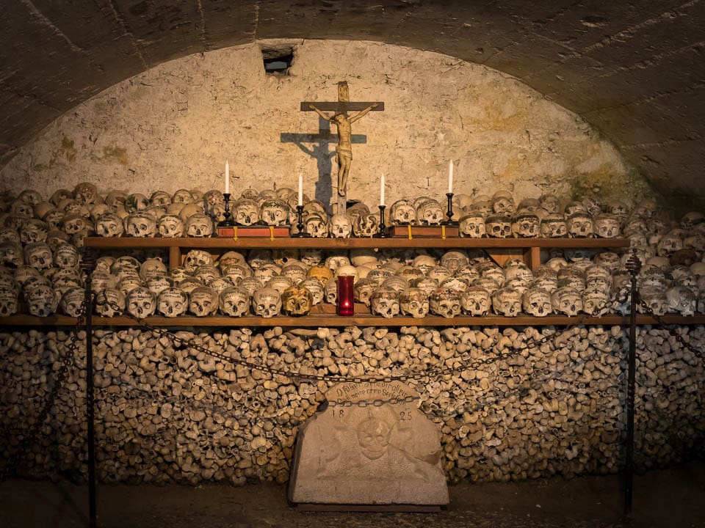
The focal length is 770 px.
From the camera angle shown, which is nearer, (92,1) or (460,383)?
(92,1)

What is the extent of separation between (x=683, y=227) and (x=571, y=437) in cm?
196

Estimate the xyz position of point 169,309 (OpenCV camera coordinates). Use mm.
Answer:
(-1152, 289, 4852)

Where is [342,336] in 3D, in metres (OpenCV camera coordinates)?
(-0.06, 0.47, 5.04)

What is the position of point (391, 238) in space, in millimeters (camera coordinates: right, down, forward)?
(270, -174, 5297)

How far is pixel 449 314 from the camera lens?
494 centimetres

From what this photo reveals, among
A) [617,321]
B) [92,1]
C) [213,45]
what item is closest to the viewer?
[92,1]

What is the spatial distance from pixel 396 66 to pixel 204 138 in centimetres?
163

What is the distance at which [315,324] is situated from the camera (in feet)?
16.0

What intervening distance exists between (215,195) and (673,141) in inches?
135

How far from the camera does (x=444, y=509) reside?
4.68m

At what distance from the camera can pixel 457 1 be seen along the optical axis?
4824mm

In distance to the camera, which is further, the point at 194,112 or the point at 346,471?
the point at 194,112

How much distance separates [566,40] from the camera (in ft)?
16.6

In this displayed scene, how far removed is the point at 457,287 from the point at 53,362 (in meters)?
2.67

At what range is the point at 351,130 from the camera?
6090 mm

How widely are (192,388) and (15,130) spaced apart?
7.75 ft

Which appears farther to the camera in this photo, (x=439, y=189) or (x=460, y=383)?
(x=439, y=189)

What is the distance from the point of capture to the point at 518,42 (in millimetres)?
5414

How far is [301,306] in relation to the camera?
4.89m

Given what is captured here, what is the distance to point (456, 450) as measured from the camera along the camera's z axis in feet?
16.6

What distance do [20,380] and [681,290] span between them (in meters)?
4.35

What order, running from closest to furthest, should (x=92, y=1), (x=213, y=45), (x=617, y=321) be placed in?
(x=92, y=1) < (x=617, y=321) < (x=213, y=45)
